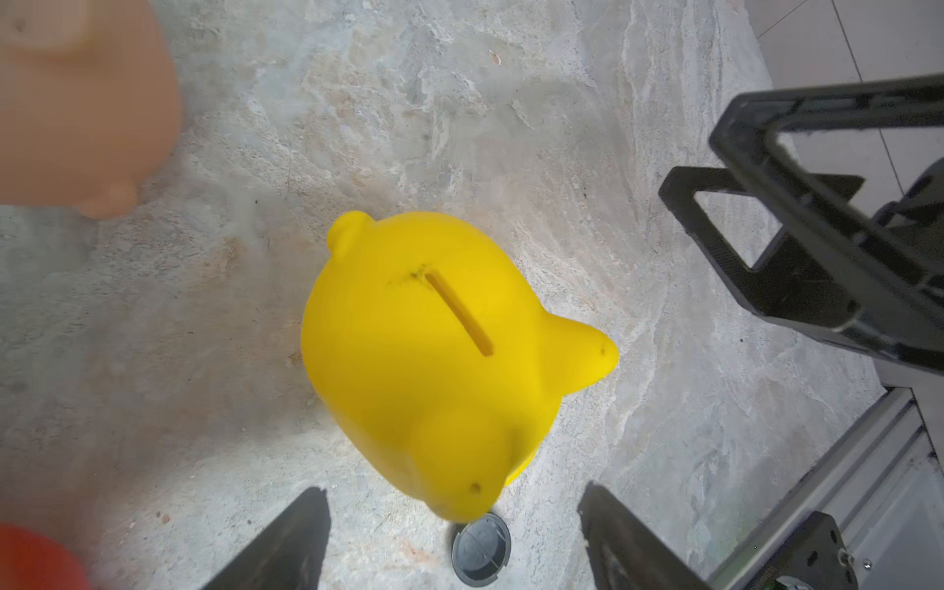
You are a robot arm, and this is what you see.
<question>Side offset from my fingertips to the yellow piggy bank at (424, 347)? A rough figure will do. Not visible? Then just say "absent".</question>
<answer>left: 11 millimeters</answer>
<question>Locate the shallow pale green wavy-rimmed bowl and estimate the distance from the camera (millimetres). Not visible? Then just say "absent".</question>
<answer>absent</answer>
